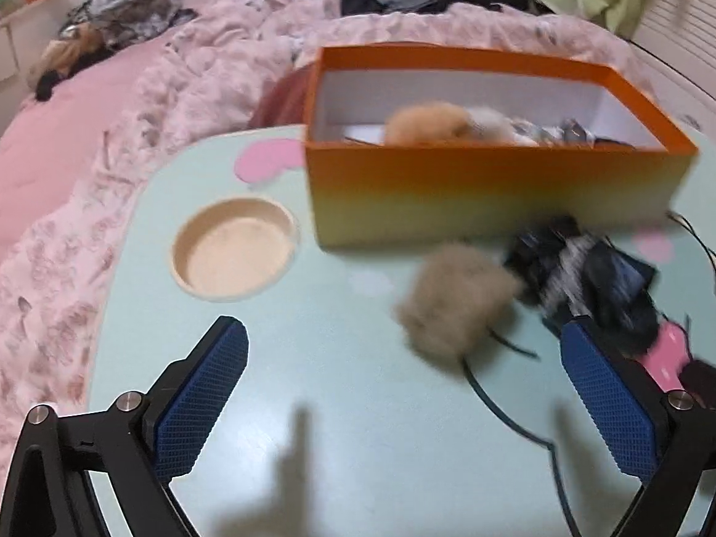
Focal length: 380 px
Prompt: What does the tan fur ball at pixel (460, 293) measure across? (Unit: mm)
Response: 34

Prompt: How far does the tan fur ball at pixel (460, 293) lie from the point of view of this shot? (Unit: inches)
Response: 5.3

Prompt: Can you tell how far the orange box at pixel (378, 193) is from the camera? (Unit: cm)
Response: 17.3

